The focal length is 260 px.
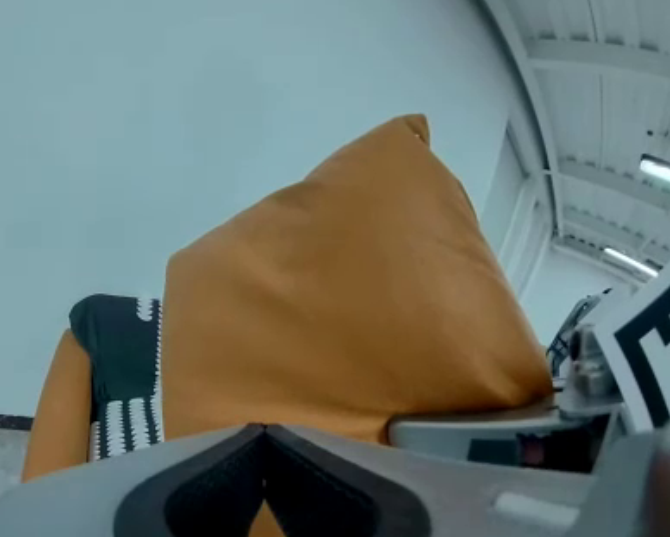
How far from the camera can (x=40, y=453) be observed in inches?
7.40

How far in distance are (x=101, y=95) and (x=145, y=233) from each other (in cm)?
39.8

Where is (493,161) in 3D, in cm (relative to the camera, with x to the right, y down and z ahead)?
(116.6, -77.8, 182.3)

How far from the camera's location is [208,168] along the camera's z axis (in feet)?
2.231

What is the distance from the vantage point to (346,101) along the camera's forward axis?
35.86 inches

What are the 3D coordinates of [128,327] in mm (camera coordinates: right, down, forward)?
(-567, 156, 564)

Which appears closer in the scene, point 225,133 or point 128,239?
point 128,239

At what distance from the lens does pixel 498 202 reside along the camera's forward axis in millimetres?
2103

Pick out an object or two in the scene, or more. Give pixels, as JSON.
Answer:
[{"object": "pillow", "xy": [341, 296]}]

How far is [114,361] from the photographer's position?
52.0 cm

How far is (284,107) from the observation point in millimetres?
772

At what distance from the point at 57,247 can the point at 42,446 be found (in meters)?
0.517

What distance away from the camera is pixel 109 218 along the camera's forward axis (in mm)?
532

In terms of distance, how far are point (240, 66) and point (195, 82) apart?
145mm

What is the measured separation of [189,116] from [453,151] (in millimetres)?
1373

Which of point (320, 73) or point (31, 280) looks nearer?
point (31, 280)

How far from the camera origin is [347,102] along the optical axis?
0.919 meters

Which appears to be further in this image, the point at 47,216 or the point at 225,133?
the point at 225,133
